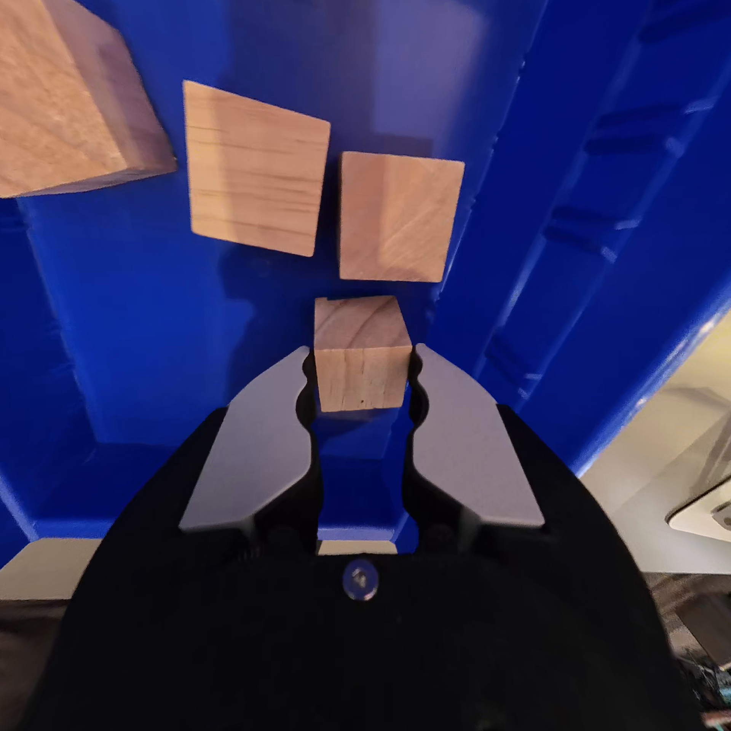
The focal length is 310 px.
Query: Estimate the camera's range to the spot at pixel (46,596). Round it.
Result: 0.29 metres.
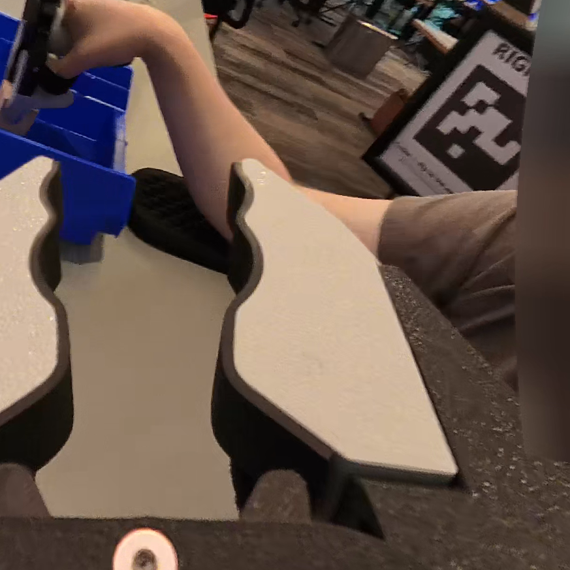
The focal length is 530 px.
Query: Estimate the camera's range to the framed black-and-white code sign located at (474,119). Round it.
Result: 0.89 metres.
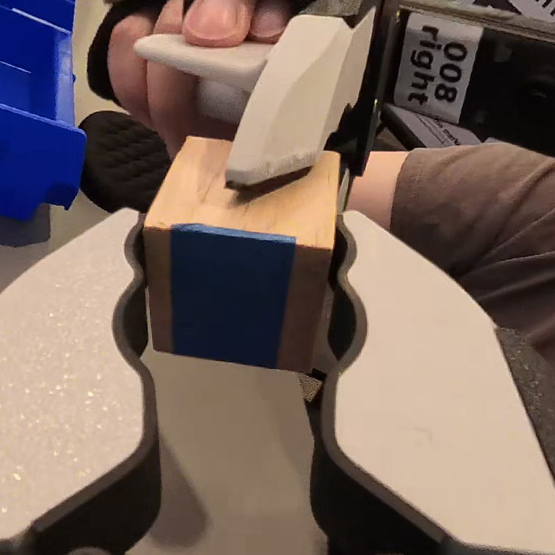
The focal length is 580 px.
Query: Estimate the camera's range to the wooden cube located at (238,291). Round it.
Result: 0.12 metres.
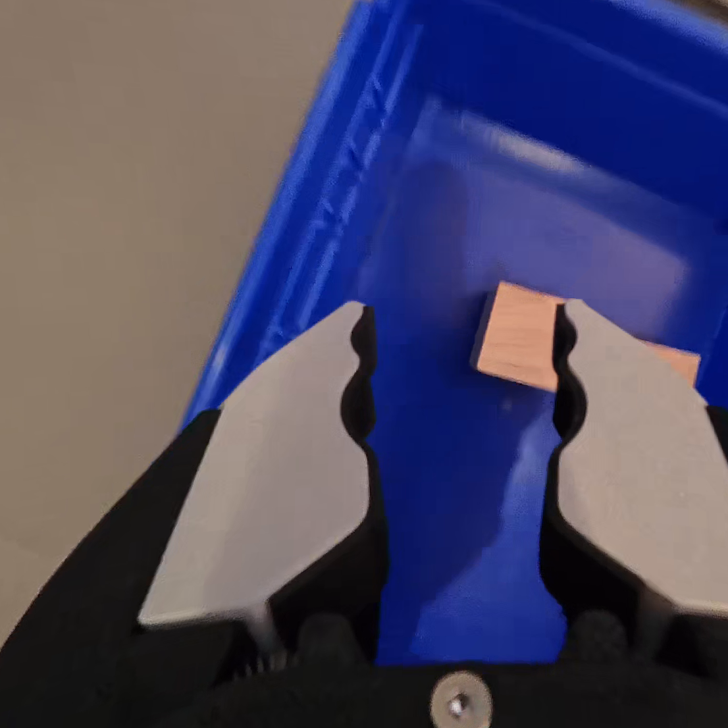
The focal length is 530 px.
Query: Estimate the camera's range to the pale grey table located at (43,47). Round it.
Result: 0.28 metres.
